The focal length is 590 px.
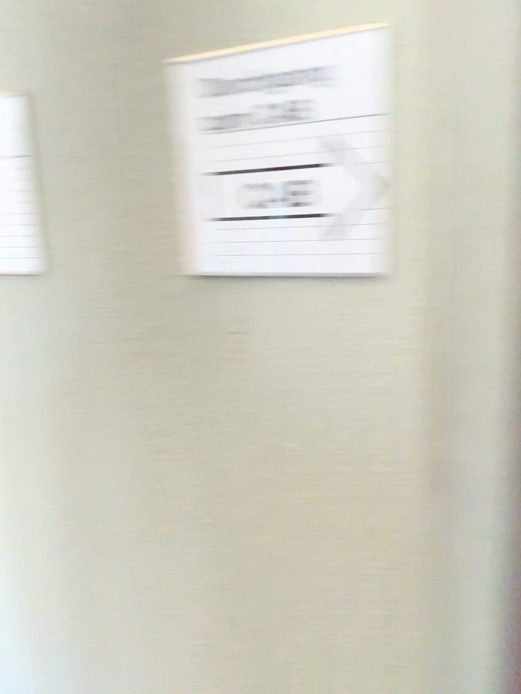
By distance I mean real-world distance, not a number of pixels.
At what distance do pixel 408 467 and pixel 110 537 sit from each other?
0.42 meters

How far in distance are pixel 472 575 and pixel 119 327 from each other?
1.50 ft

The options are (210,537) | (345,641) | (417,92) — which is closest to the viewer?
(417,92)

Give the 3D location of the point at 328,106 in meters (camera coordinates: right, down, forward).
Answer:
(0.06, -0.22, 0.53)

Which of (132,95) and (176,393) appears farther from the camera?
(176,393)

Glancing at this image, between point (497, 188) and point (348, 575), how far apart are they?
0.42 m

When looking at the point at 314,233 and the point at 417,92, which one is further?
the point at 314,233

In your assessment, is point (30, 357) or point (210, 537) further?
point (30, 357)

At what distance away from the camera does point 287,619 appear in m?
0.69

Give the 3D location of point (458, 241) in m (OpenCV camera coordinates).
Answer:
(0.16, -0.09, 0.49)

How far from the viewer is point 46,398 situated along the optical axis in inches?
30.7

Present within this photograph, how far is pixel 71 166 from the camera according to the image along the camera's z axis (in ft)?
2.24

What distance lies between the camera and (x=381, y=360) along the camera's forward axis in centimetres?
57

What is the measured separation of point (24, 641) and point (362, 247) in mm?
806

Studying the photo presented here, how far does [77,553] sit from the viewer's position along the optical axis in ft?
2.68

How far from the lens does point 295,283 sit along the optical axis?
0.59 metres

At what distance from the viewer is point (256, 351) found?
2.06 ft

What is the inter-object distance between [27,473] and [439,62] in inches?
28.2

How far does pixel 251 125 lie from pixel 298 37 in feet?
0.29

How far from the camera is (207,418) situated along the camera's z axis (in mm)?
671

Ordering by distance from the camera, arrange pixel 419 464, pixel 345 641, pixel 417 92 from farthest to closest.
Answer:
1. pixel 345 641
2. pixel 419 464
3. pixel 417 92

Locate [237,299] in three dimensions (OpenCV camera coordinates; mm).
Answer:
(-24, -50, 622)

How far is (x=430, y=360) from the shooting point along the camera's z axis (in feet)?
1.76
